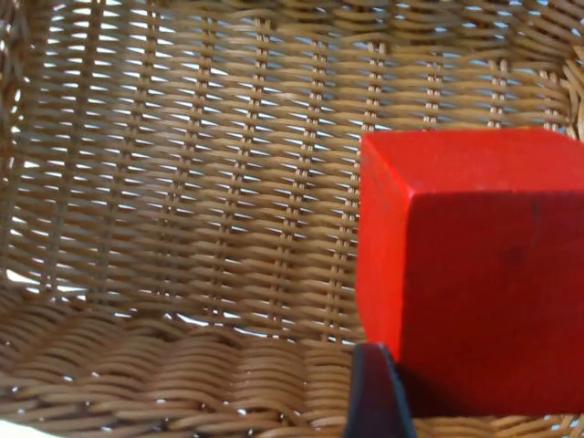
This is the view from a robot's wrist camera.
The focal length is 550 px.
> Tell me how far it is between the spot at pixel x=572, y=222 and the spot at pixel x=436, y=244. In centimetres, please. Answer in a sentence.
The direct distance between the spot at pixel x=572, y=222 and the spot at pixel x=436, y=244 works out to 2.5 cm.
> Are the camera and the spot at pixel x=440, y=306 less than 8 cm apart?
No.
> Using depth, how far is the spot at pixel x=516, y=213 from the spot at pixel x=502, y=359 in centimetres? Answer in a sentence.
Measured in 3D, the distance from the spot at pixel x=516, y=213 to the spot at pixel x=502, y=359 is 2.9 cm.
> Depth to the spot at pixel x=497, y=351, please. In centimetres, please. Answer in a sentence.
The spot at pixel x=497, y=351 has a depth from the camera of 10.9 cm.
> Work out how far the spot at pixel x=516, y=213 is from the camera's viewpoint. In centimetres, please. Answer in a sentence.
The spot at pixel x=516, y=213 lies at roughly 10.4 cm from the camera.
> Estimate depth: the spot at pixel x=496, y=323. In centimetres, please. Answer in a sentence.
The z-distance from the camera to the spot at pixel x=496, y=323 is 10.8 cm.
